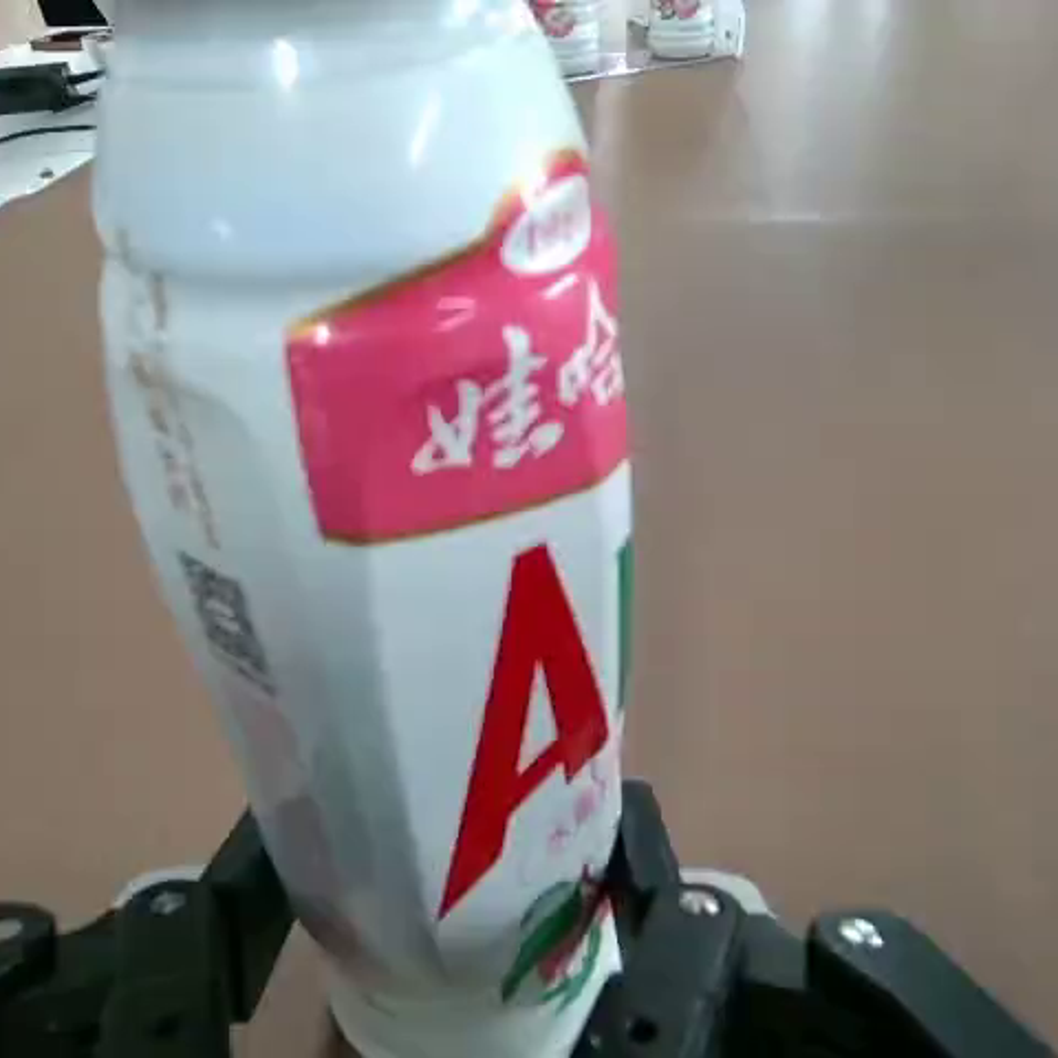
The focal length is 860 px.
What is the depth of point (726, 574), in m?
0.267
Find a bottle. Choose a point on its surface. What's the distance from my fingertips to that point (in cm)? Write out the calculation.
Where the fingertips would meet: pixel (461, 818), depth ≈ 15.6 cm
Bottle: pixel (366, 380), depth ≈ 6.4 cm
Forward = object depth - fingertip depth = 6.4 - 15.6 = -9.2 cm
Right of the fingertips ≈ -0.2 cm
Down from the fingertips ≈ -6.3 cm
Total distance = √(forward² + right² + down²) = √((-9.2)² + (-0.2)² + (-6.3)²) = 11.2 cm
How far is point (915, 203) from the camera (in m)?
0.493
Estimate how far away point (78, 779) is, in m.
0.222
